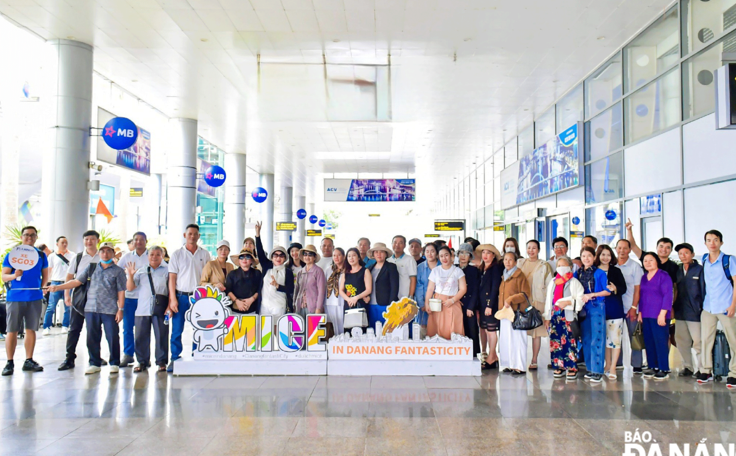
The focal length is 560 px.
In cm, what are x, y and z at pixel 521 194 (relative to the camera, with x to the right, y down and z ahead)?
(464, -101, 1695)

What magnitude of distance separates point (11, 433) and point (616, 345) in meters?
6.05

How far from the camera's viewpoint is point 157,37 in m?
10.0

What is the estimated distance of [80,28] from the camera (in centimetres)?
953

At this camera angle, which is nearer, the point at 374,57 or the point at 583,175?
the point at 374,57

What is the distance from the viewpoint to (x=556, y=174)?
45.9 ft

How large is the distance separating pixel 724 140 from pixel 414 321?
4906 millimetres

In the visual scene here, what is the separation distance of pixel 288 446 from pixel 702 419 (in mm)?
3518

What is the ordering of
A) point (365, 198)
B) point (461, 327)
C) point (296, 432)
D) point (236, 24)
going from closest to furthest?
1. point (296, 432)
2. point (461, 327)
3. point (236, 24)
4. point (365, 198)

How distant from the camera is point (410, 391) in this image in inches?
229

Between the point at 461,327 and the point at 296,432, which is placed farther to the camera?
the point at 461,327

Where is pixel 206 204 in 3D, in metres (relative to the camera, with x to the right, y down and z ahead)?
(-7.13, -1.04, 24.92)

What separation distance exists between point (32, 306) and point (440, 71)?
841 cm

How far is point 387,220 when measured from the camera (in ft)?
173

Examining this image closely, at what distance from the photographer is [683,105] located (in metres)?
8.65

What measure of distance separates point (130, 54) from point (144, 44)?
70 centimetres

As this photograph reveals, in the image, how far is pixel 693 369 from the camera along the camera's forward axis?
6.53 m

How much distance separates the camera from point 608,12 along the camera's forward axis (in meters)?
8.79

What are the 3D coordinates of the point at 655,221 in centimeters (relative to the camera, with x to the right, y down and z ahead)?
(486, -11, 947)

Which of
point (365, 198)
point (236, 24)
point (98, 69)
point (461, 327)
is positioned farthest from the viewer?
point (365, 198)

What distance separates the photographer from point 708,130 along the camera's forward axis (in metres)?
7.97

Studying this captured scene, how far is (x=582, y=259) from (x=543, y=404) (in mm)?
1963

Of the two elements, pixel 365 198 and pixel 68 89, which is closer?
pixel 68 89
